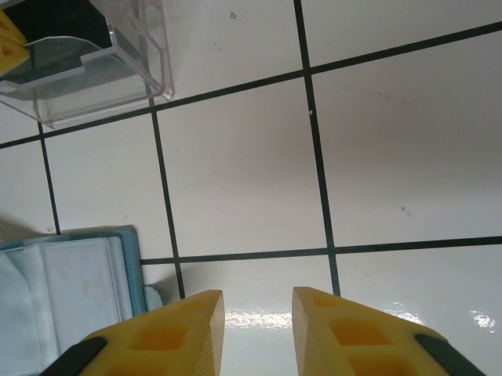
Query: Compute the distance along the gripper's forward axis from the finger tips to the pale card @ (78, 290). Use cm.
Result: 9.8 cm
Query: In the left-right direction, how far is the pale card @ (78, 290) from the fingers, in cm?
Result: 12.7 cm to the left
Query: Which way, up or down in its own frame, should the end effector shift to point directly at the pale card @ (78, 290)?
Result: down
